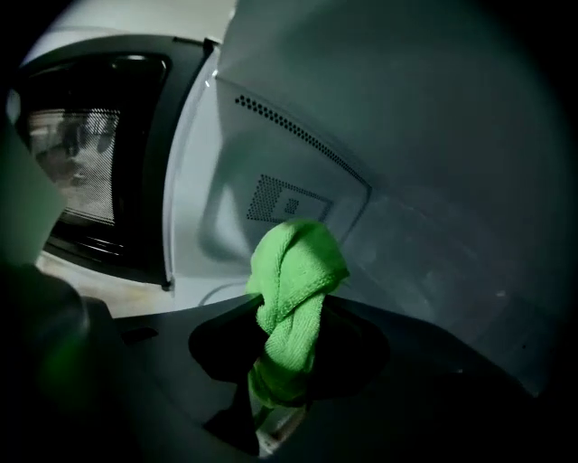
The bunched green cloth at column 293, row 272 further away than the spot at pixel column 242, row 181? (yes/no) No.
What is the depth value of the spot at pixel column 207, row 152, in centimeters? Around 9.2 centimeters.
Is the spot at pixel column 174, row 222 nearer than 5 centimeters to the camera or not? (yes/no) No.
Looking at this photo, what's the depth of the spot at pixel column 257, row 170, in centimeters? Around 12.7 centimeters.
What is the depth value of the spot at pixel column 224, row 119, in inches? Around 3.3 inches.
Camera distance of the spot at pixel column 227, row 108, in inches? Around 3.1 inches.
